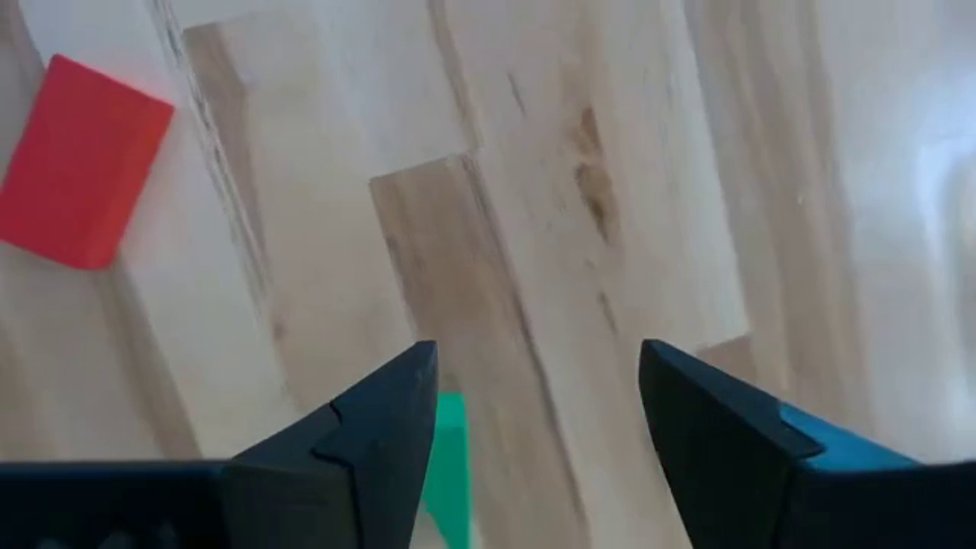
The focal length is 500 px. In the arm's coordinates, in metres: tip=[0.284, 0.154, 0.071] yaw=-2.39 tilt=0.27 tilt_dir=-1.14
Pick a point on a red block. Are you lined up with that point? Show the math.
Red block: pixel (80, 160)
Where the gripper would land: (506, 301)
Gap right in the picture ≈ -0.135 m
Gap up in the picture ≈ 0.049 m
Picture right, in the arm's axes = (cos(yaw), sin(yaw)) = (cos(-2.39), sin(-2.39)) = (-0.731, -0.683)
Picture up, in the arm's axes = (-sin(yaw), cos(yaw)) = (0.683, -0.731)
Move = gap right · picture right + gap up · picture up = -0.135 · (-0.731, -0.683) + 0.049 · (0.683, -0.731) = (0.132, 0.056) m
Goal = tip + move = (0.284, 0.154) + (0.132, 0.056) = (0.416, 0.210) m
Distance to move = √(0.132² + 0.056²) = 0.143 m
Lined up (within 0.02 m)? 0.143 ≥ 0.02, so no
